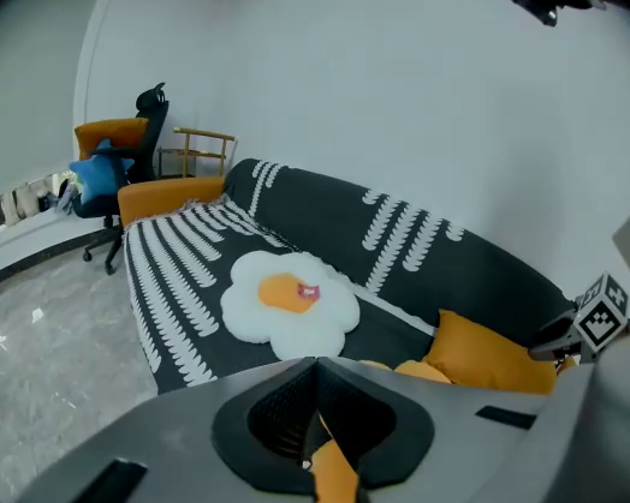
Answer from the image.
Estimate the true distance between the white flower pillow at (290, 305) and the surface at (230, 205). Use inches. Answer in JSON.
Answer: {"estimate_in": 31.3}
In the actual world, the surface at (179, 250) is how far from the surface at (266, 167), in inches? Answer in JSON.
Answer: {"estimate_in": 21.0}
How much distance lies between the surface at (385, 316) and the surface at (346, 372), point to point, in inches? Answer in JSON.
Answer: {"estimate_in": 16.2}
